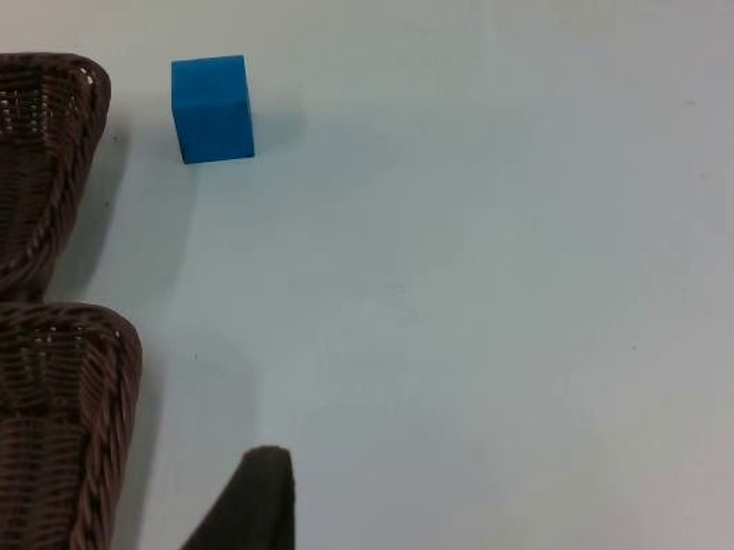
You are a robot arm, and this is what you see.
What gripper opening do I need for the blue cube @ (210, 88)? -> About 4.8 cm.
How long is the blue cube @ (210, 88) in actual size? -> Approximately 6.8 cm.
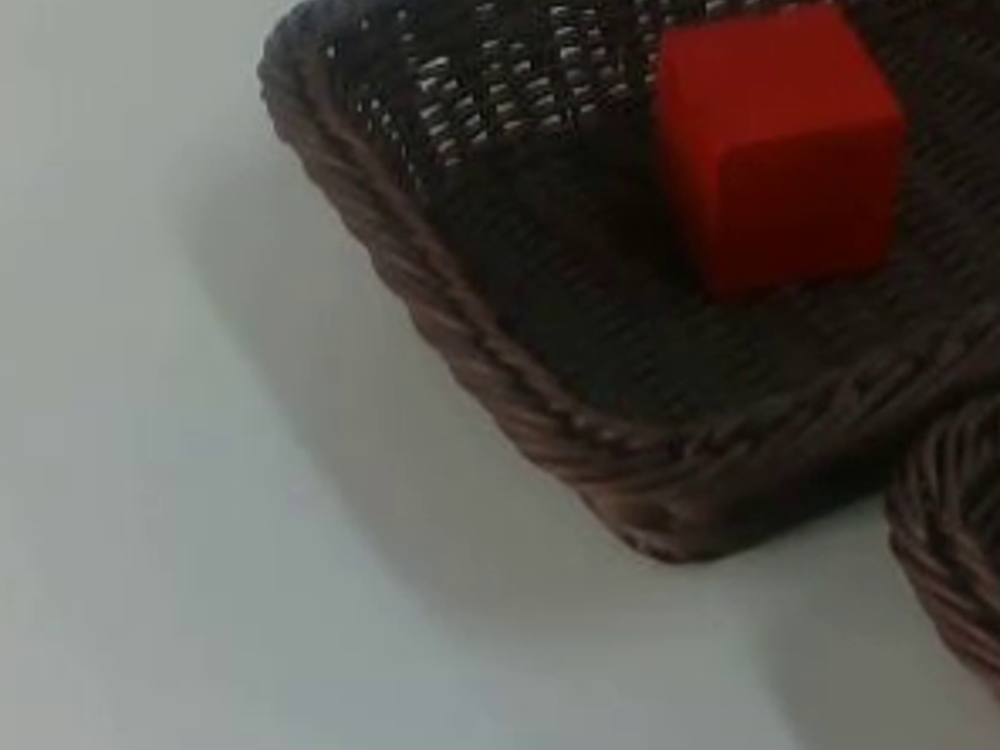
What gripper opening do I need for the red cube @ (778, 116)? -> About 6.2 cm.
